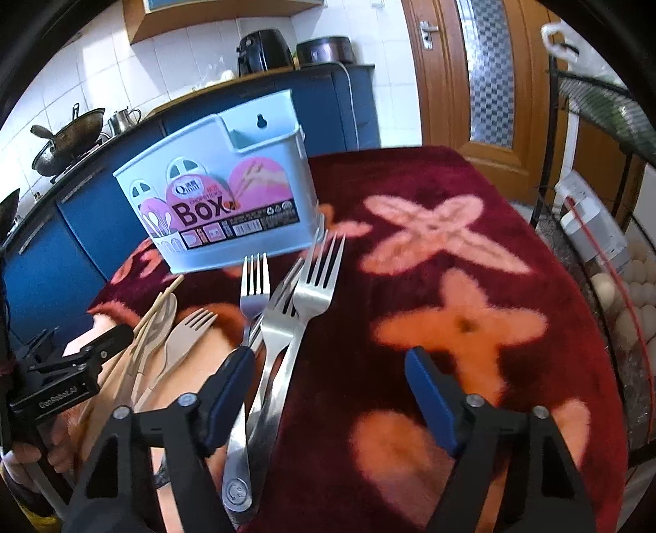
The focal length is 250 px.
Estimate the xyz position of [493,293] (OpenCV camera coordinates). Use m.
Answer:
(0.111, 0.006, 0.144)

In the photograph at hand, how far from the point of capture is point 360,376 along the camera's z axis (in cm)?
12.7

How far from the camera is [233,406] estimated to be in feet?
0.268

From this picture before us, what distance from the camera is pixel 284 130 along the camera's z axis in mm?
201

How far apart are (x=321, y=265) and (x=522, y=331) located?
154mm

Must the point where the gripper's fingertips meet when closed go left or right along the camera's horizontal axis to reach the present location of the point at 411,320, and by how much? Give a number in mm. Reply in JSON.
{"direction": "right", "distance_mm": 48}

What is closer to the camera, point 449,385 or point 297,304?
point 449,385

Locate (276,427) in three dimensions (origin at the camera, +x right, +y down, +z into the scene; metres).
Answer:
(-0.027, 0.075, 0.114)

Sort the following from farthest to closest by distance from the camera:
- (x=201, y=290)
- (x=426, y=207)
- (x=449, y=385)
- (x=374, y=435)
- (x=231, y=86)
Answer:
(x=231, y=86) → (x=426, y=207) → (x=201, y=290) → (x=374, y=435) → (x=449, y=385)

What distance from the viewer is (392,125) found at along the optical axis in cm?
129.6

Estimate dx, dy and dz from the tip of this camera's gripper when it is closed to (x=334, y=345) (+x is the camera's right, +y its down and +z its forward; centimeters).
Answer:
(0.2, -0.1, 1.5)

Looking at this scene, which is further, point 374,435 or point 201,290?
point 201,290

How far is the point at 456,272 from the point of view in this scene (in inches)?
6.58

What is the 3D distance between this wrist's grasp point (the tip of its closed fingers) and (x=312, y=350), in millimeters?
19

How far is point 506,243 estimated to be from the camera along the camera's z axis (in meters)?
0.181

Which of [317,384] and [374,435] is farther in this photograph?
[317,384]

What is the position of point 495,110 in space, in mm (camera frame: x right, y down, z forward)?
(869, -907, 849)

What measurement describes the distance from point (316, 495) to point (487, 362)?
11.1 centimetres

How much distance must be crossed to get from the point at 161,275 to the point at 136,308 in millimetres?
59

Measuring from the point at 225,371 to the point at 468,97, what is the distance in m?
1.499

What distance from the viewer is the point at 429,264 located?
0.592 feet

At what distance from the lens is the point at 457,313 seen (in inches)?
5.50

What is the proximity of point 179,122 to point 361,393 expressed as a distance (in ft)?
2.693

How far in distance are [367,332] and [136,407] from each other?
0.562ft

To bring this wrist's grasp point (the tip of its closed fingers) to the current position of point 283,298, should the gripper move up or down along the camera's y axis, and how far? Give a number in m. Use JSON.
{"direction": "up", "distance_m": 0.027}

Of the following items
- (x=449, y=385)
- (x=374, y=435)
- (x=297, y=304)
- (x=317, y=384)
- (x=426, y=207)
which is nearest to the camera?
(x=449, y=385)

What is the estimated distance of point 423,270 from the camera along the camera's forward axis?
0.177 meters
